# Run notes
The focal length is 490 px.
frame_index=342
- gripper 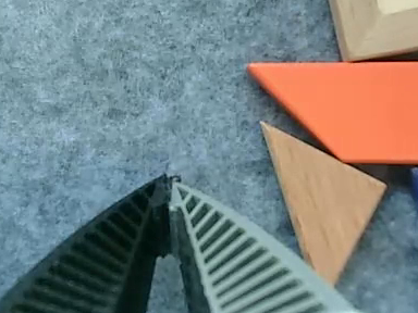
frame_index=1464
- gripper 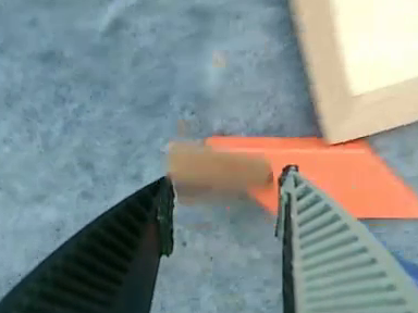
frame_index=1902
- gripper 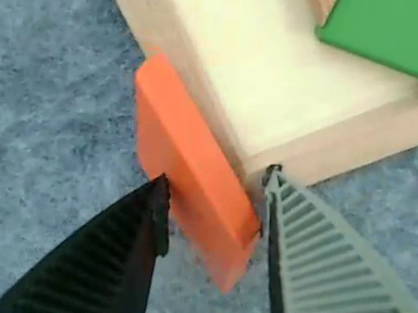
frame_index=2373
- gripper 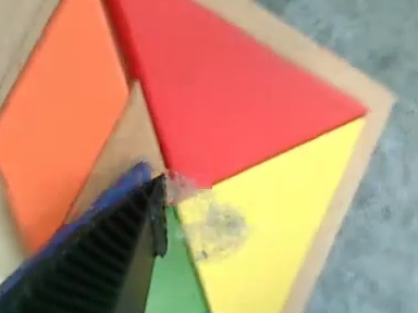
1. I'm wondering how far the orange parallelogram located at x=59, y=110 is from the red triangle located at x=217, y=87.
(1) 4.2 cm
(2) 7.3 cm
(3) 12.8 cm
(1) 4.2 cm
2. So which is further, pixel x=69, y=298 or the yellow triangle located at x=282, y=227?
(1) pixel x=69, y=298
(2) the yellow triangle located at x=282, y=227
(2) the yellow triangle located at x=282, y=227
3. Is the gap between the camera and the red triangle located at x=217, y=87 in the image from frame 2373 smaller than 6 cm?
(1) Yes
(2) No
(2) No
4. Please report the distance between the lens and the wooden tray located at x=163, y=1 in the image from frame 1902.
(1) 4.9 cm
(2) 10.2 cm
(2) 10.2 cm
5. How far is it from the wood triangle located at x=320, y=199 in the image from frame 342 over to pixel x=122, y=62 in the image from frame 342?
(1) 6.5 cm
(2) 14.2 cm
(1) 6.5 cm
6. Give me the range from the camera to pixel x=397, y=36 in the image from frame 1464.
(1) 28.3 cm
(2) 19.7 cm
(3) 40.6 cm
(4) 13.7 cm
(4) 13.7 cm
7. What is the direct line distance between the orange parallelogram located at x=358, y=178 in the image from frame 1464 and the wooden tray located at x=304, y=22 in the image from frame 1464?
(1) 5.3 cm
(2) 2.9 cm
(1) 5.3 cm
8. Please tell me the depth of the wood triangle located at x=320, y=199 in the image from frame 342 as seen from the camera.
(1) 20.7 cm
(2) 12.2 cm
(2) 12.2 cm
